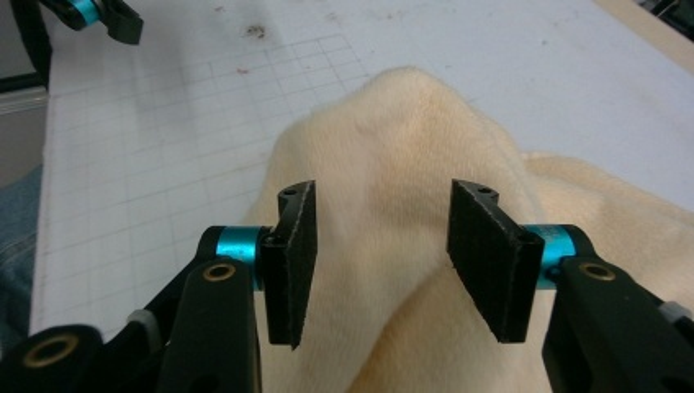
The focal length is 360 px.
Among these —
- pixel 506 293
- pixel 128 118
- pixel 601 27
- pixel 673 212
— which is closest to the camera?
pixel 506 293

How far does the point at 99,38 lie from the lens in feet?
1.014

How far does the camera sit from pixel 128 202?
220mm

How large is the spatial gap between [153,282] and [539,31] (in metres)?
0.372

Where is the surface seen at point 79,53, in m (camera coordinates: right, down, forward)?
(-0.225, -0.120, 0.298)

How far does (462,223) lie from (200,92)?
24.0 cm

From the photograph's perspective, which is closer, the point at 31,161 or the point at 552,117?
the point at 552,117

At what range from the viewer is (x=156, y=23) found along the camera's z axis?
12.70 inches

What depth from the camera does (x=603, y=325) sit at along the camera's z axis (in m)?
0.055

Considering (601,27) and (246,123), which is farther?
(601,27)

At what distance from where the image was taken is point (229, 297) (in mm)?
63

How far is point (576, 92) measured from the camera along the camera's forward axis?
0.928 ft

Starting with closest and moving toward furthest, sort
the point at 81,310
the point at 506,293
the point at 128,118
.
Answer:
the point at 506,293
the point at 81,310
the point at 128,118

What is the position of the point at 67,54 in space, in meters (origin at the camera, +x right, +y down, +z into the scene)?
(-0.234, -0.118, 0.296)

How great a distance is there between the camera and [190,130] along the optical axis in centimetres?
25.4

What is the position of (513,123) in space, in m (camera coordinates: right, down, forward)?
(0.124, -0.054, 0.263)

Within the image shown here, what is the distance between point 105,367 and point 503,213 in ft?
0.276

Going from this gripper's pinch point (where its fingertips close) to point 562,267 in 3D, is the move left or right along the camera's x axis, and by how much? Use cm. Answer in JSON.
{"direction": "right", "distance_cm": 3.4}

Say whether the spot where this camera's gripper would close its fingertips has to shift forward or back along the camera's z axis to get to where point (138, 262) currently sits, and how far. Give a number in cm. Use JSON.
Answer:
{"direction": "forward", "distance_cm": 8.7}

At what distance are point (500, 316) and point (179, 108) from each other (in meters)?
0.262

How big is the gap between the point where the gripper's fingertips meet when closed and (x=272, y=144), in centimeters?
15.4

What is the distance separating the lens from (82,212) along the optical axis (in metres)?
0.215

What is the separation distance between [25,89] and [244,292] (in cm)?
137.1

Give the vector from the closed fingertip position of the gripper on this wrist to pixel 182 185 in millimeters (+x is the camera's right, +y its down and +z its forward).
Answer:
(-114, -13, 116)

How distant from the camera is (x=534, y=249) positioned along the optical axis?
2.85 inches

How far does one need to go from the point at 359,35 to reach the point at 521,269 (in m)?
0.294

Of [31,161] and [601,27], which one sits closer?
[601,27]
